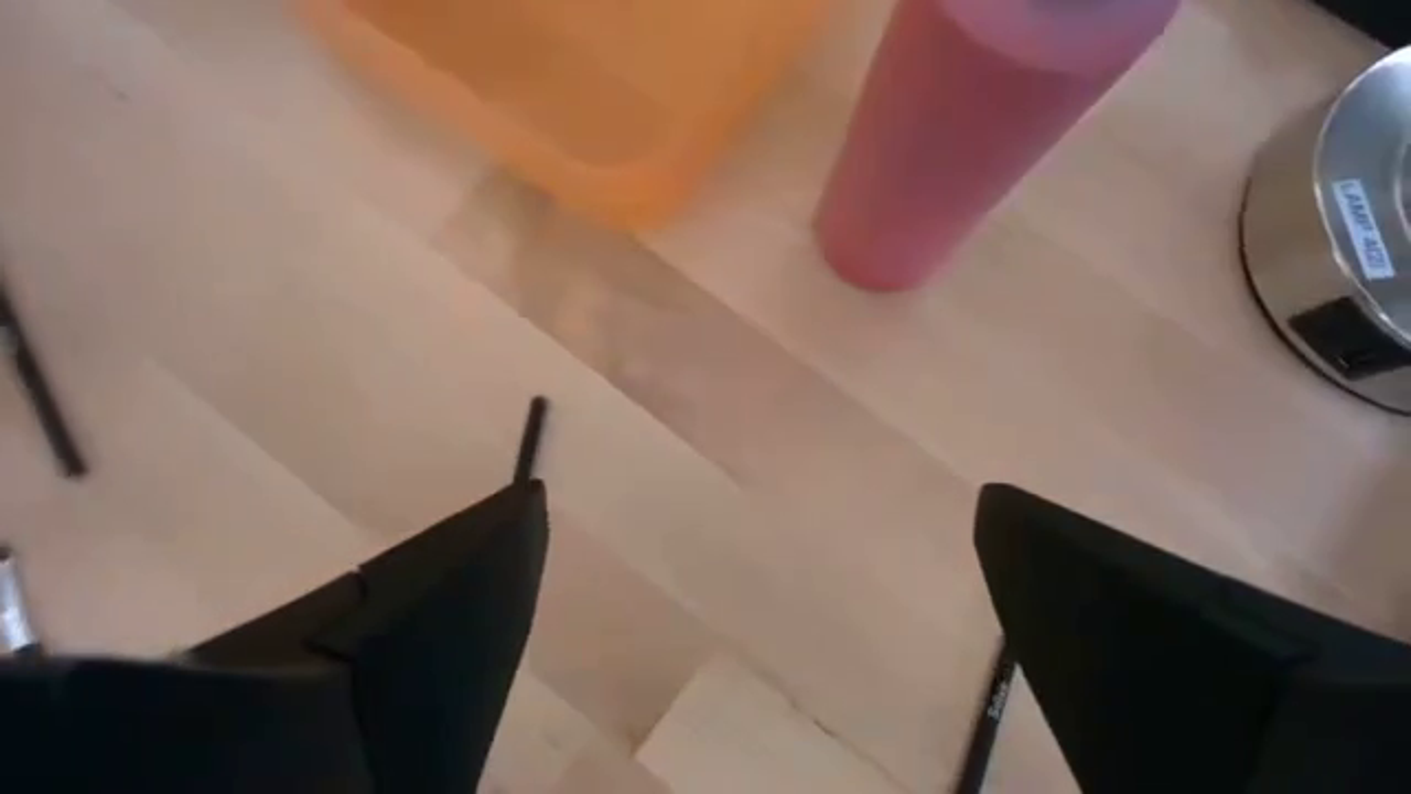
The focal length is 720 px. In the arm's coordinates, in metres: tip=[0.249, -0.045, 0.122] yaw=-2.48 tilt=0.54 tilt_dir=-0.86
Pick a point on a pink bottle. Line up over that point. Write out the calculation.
Pink bottle: pixel (993, 67)
Going straight down, the gripper lands at: (744, 519)
Error right in the picture: about 0.045 m
Error up in the picture: about 0.085 m
Picture right, in the arm's axes = (cos(yaw), sin(yaw)) = (cos(-2.48), sin(-2.48)) = (-0.789, -0.614)
Picture up, in the arm's axes = (-sin(yaw), cos(yaw)) = (0.614, -0.789)
Move = error right * picture right + error up * picture up = 0.045 * (-0.789, -0.614) + 0.085 * (0.614, -0.789) = (0.017, -0.095) m
Target = tip + move = (0.249, -0.045) + (0.017, -0.095) = (0.266, -0.140) m
Distance to move = sqrt(0.017^2 + (-0.095)^2) = 0.097 m
Lined up before moving (within 0.02 m)? 0.097 >= 0.02, so no
